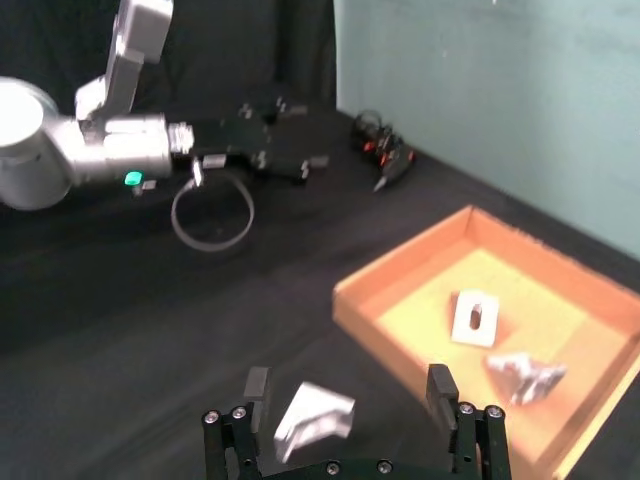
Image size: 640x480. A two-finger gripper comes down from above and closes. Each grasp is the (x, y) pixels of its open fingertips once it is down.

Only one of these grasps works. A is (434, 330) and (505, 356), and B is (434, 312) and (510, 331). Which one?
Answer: B

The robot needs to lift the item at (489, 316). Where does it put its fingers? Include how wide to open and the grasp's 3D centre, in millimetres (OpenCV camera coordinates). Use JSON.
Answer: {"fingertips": [[440, 317], [505, 332]], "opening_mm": 57, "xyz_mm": [137, 76, 352]}

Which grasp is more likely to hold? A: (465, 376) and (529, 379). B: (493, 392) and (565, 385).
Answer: B

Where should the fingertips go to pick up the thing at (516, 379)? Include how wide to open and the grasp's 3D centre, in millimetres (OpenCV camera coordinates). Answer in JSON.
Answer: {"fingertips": [[488, 379], [564, 380]], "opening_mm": 61, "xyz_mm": [163, 110, 307]}

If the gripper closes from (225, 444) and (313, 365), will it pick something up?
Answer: No

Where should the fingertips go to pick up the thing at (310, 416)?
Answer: [[255, 448], [362, 409]]

